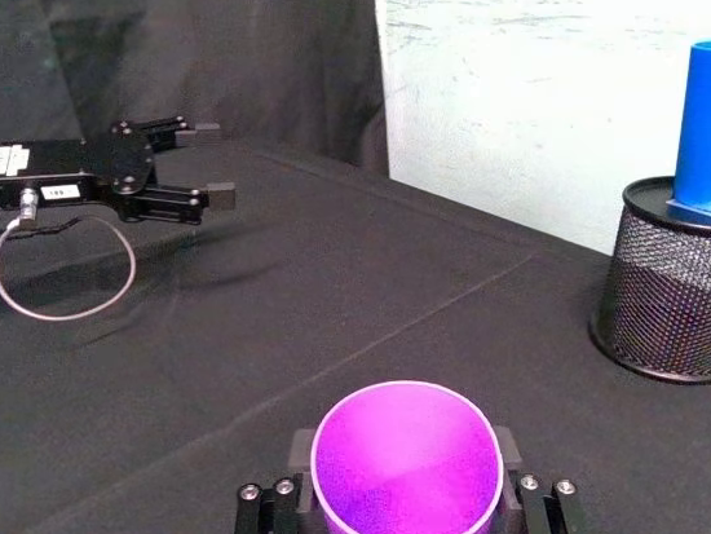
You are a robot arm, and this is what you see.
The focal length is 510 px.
the spot at (656, 170) depth (from camera): 63.2 cm.
camera depth of the spot at (268, 197): 60.8 cm.
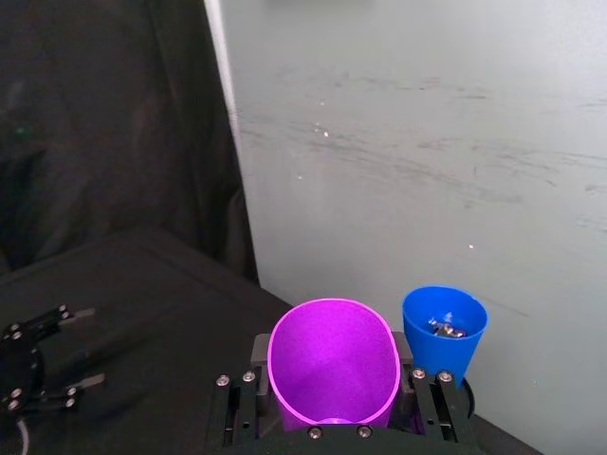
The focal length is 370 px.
the spot at (385, 346) depth (from camera): 15.3 cm.
camera depth of the spot at (335, 393): 17.4 cm.
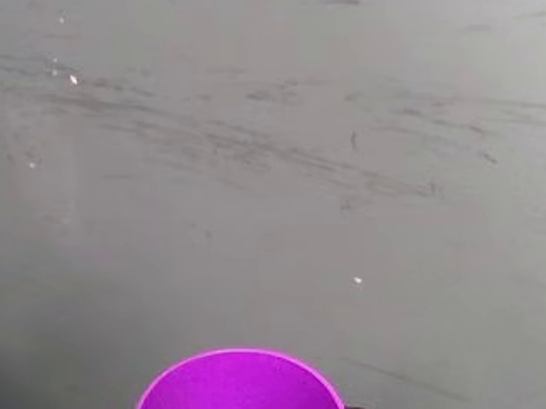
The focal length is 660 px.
the spot at (75, 207) depth (from camera): 73.6 cm.
camera depth of the spot at (134, 124): 64.5 cm.
